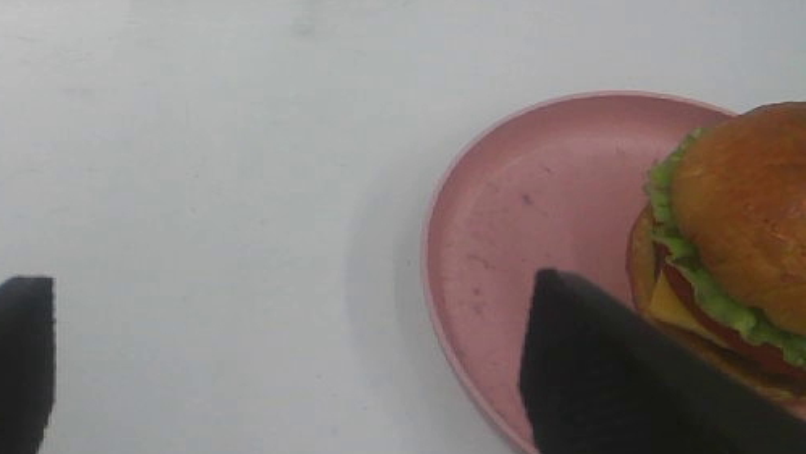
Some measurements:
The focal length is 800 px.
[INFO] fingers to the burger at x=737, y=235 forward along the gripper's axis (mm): 157
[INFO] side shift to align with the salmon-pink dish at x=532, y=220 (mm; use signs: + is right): +125
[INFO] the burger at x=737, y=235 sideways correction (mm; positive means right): +166
